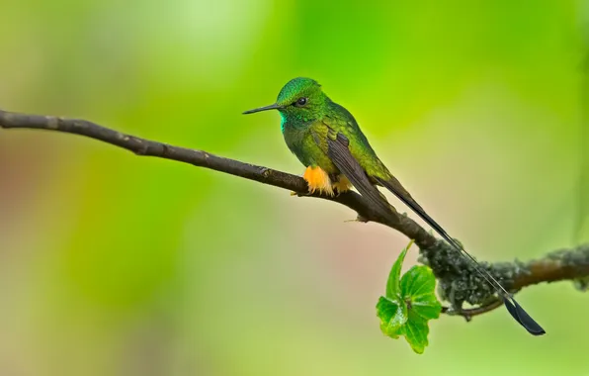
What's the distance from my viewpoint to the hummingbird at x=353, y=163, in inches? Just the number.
12.4

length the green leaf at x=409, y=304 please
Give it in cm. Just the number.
3.1

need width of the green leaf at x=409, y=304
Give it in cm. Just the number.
1.8

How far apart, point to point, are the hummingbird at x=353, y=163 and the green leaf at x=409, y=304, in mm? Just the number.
56

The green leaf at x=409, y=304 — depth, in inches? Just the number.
11.0

